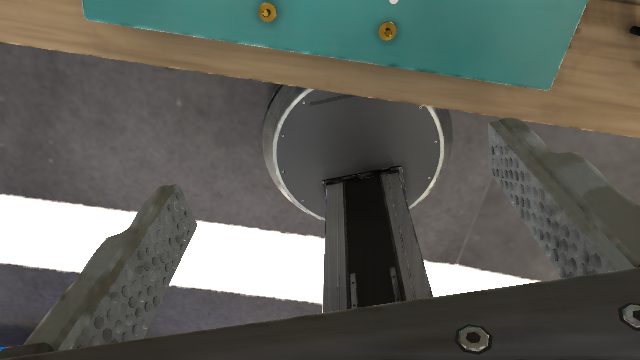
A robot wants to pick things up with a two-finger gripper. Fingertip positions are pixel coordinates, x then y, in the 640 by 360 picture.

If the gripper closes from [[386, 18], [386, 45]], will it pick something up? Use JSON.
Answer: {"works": true}

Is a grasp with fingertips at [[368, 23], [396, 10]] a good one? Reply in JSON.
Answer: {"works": false, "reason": "misses"}

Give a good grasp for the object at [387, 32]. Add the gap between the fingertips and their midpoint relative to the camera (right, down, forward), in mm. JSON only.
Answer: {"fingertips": [[373, 40], [402, 21]], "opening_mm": 30, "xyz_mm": [62, -136, 382]}

